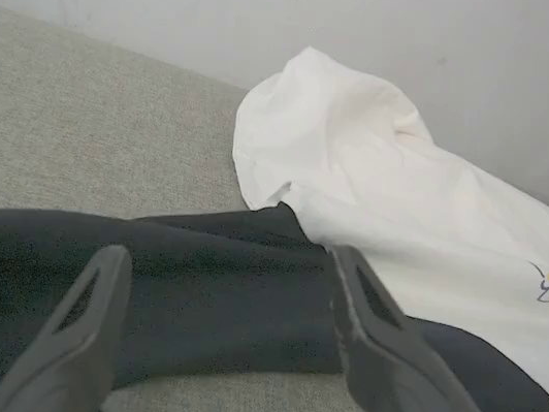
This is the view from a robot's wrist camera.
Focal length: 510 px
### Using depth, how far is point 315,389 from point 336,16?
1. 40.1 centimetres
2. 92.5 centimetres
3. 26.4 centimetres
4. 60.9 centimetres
1. 40.1 centimetres

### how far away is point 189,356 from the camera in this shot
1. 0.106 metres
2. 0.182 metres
2. 0.182 metres

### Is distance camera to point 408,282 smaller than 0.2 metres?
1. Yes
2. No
2. No

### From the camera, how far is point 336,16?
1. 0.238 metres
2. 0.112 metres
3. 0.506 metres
3. 0.506 metres

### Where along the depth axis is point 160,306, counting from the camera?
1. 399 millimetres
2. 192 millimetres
2. 192 millimetres

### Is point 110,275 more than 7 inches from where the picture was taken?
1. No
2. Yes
1. No

